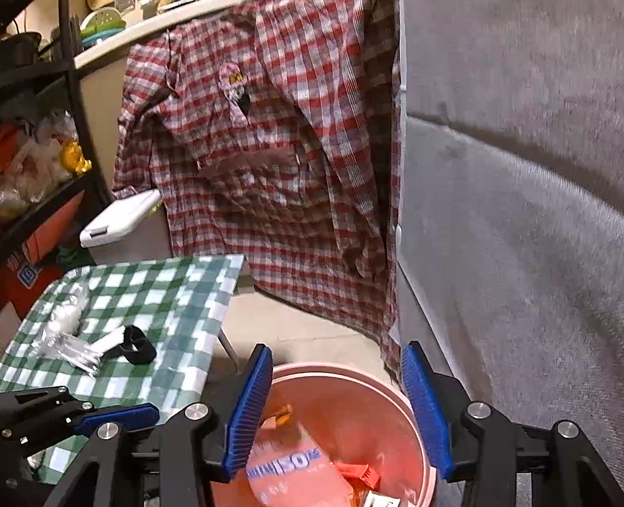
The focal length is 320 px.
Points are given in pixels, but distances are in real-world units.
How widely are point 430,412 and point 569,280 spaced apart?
0.260 ft

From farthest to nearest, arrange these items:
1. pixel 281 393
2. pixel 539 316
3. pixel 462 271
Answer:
pixel 281 393 → pixel 462 271 → pixel 539 316

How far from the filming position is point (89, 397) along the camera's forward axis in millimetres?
299

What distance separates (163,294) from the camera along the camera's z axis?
1.501 ft

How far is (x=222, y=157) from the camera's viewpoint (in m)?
0.719

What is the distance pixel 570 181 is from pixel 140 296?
54.3cm

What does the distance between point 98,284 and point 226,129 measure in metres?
0.443

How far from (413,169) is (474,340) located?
0.203 metres

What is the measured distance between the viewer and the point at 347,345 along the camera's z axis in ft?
2.383

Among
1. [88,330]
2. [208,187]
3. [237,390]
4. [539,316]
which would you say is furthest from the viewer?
[208,187]

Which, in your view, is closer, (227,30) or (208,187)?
(227,30)

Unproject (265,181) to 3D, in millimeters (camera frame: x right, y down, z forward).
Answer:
(-102, -157, 674)

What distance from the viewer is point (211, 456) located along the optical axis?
6.1 centimetres

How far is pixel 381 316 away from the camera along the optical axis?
2.113 ft

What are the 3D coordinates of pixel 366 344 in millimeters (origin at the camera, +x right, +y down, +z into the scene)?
(128, 216, 721)

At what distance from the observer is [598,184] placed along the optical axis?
7.3 centimetres

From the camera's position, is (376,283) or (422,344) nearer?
(422,344)

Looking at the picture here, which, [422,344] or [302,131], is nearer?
[422,344]

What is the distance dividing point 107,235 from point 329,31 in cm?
64.6

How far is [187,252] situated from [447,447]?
2.995ft

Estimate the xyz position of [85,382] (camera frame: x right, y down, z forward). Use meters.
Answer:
(-0.311, 0.165, 0.318)

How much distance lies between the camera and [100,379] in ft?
1.057

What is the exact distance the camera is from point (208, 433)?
0.068 m
